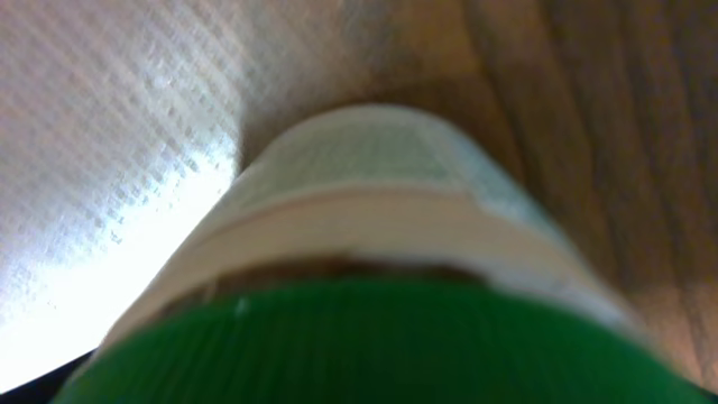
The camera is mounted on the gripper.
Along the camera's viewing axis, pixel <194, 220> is 9.4 cm out.
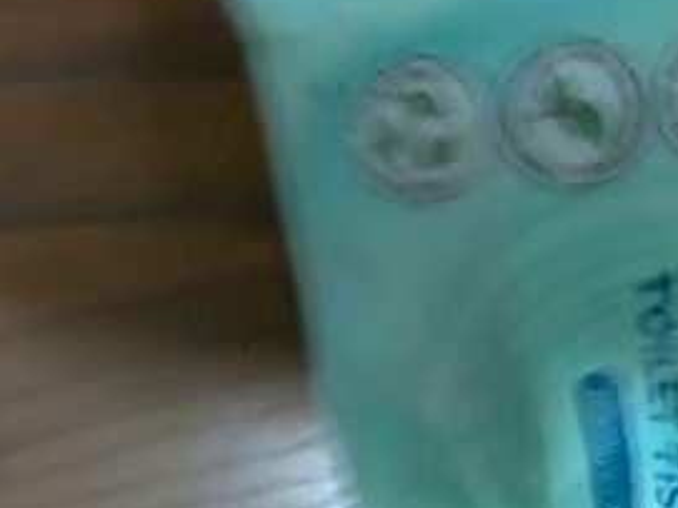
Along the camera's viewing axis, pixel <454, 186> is 7.8 cm out.
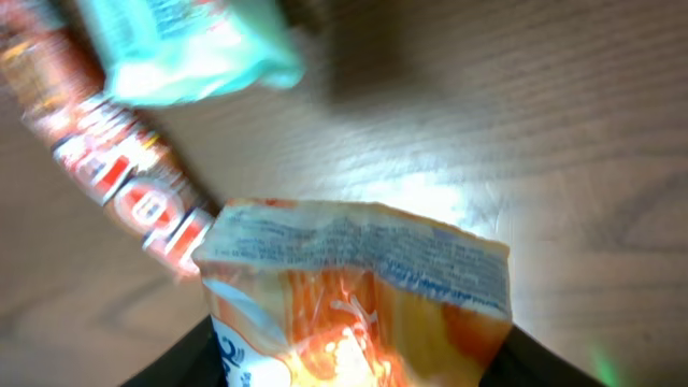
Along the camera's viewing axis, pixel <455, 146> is 15.4 cm out.
